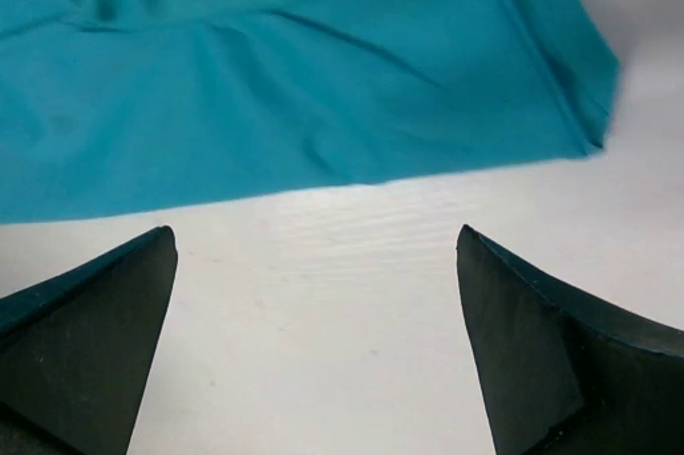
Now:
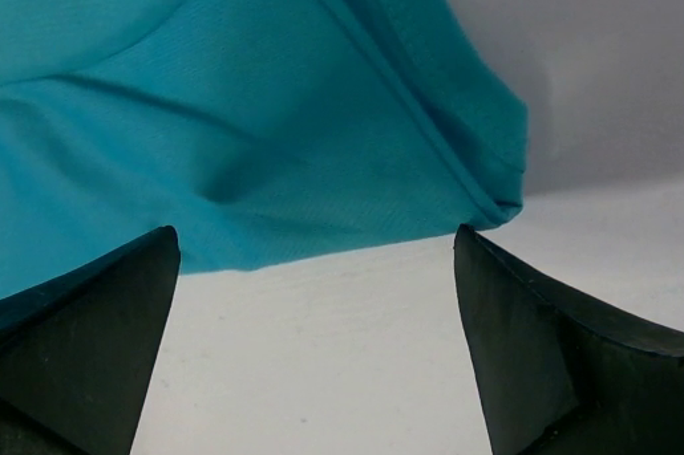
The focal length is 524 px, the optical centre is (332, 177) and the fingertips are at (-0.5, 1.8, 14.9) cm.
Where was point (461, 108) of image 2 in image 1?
[573, 61]
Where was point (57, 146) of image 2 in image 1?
[253, 68]
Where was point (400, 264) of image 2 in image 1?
[499, 192]
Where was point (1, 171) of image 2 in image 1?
[197, 86]
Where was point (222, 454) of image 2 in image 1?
[289, 383]
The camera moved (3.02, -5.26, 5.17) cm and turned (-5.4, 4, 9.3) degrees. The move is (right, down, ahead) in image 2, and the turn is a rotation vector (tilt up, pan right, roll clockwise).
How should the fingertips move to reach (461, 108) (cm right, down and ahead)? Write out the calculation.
Match in image 1: (573, 61)
Lens distortion: small
Corrected for the turn = (573, 61) rotated by (5.4, -4, -9.3) degrees = (511, -23)
Parallax in y = -23 - 108 = -131 px
Pixels from centre = -23 - 177 = -200 px
Depth = (focal length * move down - pixels from centre * move ahead) / parallax = (524 * (-5.26) - (-200) * 5.17) / (-131) = (-2756.24 - (-1034)) / (-131) = -1722.24 / (-131) = 13.1 cm
Right of the camera = (x - centre x) * depth / focal length = (461 - 332) * 13.1 / 524 = 3.2 cm
Down from the camera = (y - centre y) * depth / focal length = (108 - 177) * 13.1 / 524 = -1.7 cm
From the fingertips = (right, down, depth) - fingertips = (3.2, -1.7, 13.1) - (-0.5, 1.8, 14.9) = (3.7, -3.5, -1.8) cm
Between the fingers? no
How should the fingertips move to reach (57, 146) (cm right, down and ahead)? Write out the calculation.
Match in image 1: (253, 68)
Lens distortion: small
Corrected for the turn = (253, 68) rotated by (5.4, -4, -9.3) degrees = (192, 31)
Parallax in x = 192 - 57 = 135 px
Pixels from centre = 192 - 332 = -140 px
Depth = (focal length * move right - pixels from centre * move ahead) / parallax = (524 * 3.02 - (-140) * 5.17) / 135 = (1582.48 - (-723.8)) / 135 = 2306.28 / 135 = 17.1 cm
Right of the camera = (x - centre x) * depth / focal length = (57 - 332) * 17.1 / 524 = -9.0 cm
Down from the camera = (y - centre y) * depth / focal length = (146 - 177) * 17.1 / 524 = -1.0 cm
From the fingertips = (right, down, depth) - fingertips = (-9.0, -1.0, 17.1) - (-0.5, 1.8, 14.9) = (-8.5, -2.8, 2.2) cm
Between the fingers? no
